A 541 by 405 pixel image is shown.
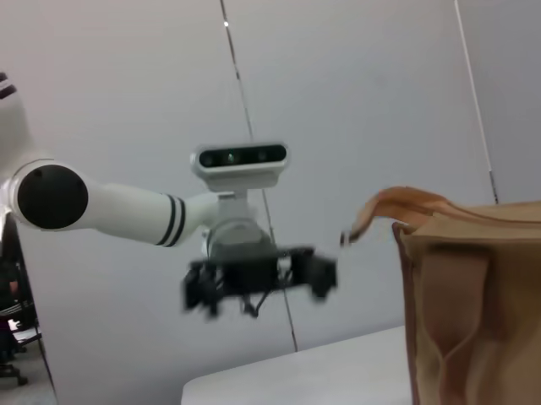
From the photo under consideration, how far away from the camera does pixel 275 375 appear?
759mm

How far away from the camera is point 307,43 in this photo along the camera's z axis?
849 millimetres

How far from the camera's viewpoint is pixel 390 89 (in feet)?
2.86

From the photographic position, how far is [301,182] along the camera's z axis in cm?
85.2

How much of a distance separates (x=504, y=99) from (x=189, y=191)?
20.63 inches

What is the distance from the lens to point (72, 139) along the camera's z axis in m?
0.80

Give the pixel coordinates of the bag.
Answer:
[473, 305]

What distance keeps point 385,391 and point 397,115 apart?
459 mm

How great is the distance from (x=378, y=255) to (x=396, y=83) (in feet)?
0.96

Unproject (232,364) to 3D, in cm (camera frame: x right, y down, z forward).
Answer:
(-7.3, 26.6, 85.1)

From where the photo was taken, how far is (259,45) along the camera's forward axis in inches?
33.01

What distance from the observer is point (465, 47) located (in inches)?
35.04

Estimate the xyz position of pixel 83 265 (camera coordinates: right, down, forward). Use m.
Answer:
(-0.306, 0.098, 0.819)

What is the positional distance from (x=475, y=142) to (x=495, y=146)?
1.46 inches

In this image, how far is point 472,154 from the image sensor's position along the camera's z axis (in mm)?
892
